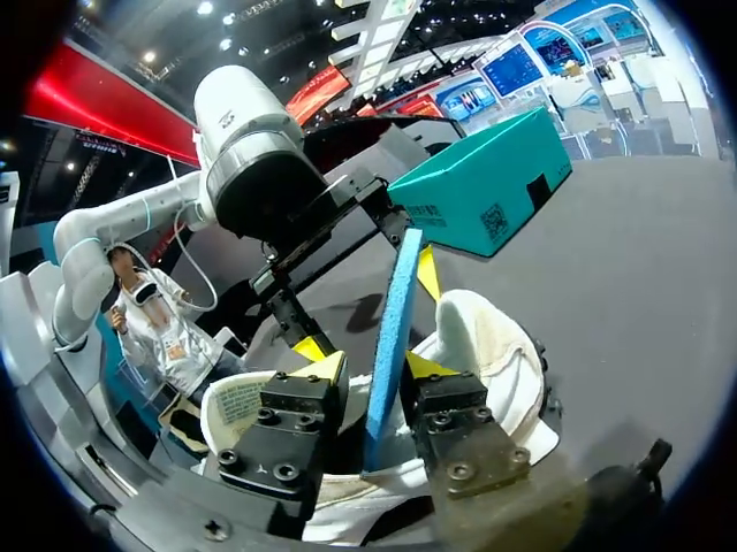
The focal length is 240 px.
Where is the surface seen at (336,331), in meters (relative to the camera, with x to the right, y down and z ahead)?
(-0.069, 0.125, 0.442)

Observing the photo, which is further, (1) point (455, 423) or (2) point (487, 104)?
(2) point (487, 104)

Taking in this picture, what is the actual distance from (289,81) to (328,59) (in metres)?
1.250

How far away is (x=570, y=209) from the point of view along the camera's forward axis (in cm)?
27.0

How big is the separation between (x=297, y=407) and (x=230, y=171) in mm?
121

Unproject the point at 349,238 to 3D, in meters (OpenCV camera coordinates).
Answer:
(-0.263, -0.287, 2.649)

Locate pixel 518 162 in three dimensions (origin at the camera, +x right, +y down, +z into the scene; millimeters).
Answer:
(224, -158, 306)

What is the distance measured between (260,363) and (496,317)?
0.589 metres

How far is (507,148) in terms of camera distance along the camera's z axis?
0.297 m

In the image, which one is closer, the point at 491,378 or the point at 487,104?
the point at 491,378

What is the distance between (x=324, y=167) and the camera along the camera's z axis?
7.971 ft

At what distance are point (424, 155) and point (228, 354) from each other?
1289 millimetres

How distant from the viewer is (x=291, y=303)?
0.183m

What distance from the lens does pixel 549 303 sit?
7.59 inches

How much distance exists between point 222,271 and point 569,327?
2.856 metres

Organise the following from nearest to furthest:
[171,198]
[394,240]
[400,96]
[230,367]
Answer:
[394,240], [171,198], [230,367], [400,96]

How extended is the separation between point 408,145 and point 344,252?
2033 millimetres

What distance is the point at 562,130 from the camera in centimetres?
391.9

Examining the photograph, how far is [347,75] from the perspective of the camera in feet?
17.834

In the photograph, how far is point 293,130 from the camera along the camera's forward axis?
0.200 meters

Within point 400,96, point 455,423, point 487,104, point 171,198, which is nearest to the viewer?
point 455,423

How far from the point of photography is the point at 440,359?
0.397 ft

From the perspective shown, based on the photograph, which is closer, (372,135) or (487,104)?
(372,135)
